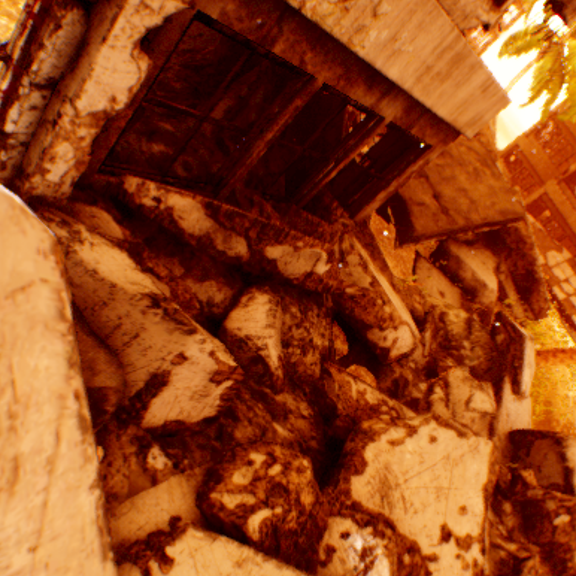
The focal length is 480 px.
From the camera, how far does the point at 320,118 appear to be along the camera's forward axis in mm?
7872

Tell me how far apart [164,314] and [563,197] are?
3130 cm

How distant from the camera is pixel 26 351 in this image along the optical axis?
2.66 meters

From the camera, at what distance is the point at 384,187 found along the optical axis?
23.7 feet

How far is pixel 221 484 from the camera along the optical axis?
3.85 meters

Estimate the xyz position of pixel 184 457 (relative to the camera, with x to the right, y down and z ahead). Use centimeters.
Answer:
(-87, 146, 401)

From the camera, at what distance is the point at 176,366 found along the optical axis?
11.5 feet

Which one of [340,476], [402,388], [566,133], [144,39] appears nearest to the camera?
[144,39]

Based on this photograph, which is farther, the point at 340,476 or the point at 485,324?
the point at 485,324

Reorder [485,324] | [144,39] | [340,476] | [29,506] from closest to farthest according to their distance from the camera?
[29,506] < [144,39] < [340,476] < [485,324]

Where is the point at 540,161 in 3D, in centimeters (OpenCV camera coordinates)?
(1805, -873, 3394)

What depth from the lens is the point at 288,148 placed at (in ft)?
17.4

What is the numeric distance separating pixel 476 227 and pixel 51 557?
9.29 m

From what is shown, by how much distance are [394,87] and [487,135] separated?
9.25 metres

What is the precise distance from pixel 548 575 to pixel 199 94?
7188 millimetres

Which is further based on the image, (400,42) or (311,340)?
(311,340)

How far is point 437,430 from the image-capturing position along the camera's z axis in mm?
4751

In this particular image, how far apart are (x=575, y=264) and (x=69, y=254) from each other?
30.3 m

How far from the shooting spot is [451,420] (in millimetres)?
6360

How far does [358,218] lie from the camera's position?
768 centimetres

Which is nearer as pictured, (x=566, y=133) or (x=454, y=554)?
(x=454, y=554)

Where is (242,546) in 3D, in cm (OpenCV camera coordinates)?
(-34, 195, 338)

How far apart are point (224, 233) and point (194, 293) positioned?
65 centimetres
